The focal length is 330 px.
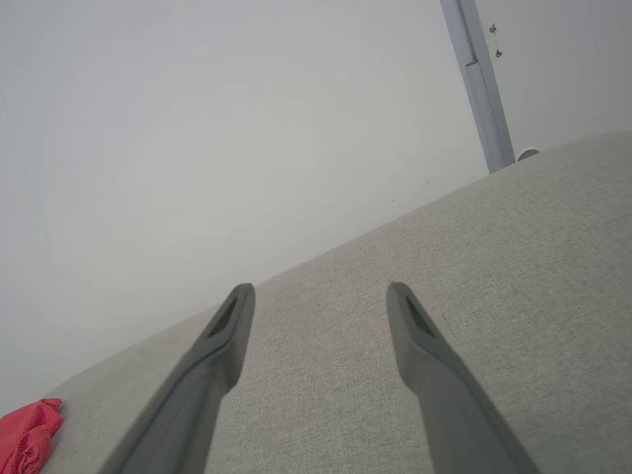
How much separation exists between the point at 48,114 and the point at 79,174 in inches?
3.85

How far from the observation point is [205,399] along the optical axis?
0.072 metres

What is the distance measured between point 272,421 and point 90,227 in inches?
19.67

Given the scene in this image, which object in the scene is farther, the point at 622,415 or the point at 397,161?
the point at 397,161

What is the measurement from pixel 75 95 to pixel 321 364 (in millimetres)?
519

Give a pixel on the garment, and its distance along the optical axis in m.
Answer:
(13, 441), 0.380 m

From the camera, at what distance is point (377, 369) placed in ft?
0.813

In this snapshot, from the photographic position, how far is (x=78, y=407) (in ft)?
1.486

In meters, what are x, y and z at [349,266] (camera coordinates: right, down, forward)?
(0.038, 0.034, 0.370)

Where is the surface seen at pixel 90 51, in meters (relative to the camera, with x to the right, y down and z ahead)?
(-0.321, -0.264, 0.444)

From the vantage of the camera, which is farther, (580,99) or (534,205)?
(580,99)

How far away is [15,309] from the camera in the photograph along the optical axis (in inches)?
24.66

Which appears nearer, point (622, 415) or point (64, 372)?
point (622, 415)

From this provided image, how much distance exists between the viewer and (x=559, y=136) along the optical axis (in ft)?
1.887

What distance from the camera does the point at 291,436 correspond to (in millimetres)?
241

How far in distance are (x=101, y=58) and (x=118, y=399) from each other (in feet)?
1.540

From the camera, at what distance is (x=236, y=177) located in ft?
1.766

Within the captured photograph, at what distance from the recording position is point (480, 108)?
21.16 inches
